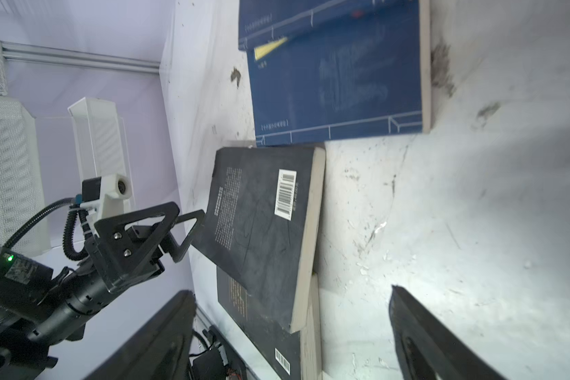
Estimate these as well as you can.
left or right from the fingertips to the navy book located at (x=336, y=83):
Right.
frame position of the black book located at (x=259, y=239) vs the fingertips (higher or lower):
Higher.
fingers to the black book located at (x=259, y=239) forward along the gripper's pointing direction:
12 cm.
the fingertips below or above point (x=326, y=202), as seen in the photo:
Below.
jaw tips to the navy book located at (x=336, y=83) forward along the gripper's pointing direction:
11 cm.
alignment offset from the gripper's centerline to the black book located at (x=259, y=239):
Left 3 cm, then down 8 cm.
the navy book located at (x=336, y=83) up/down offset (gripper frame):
Up 6 cm.
